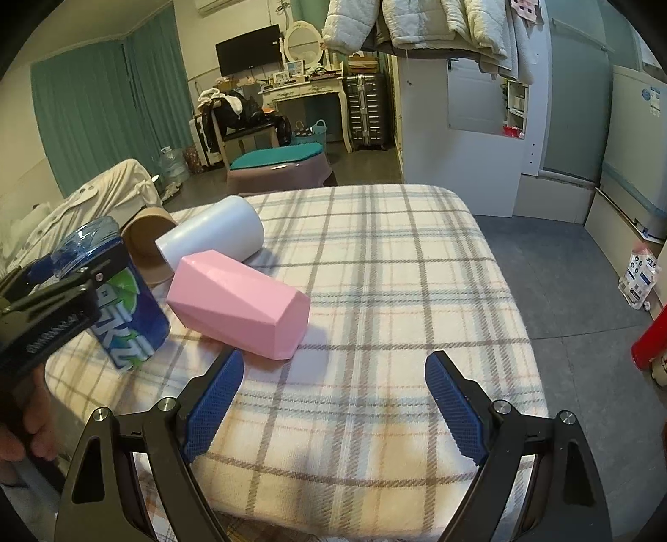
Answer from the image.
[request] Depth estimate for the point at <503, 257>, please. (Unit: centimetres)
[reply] 94.1 centimetres
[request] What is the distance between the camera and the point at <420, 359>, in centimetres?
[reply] 16.1 centimetres
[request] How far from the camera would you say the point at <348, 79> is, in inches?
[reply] 67.8 inches
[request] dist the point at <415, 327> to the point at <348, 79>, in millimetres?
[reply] 2234 millimetres
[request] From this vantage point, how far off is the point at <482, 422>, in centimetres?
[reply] 6.0 centimetres
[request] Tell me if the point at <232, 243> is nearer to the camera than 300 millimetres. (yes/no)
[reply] yes
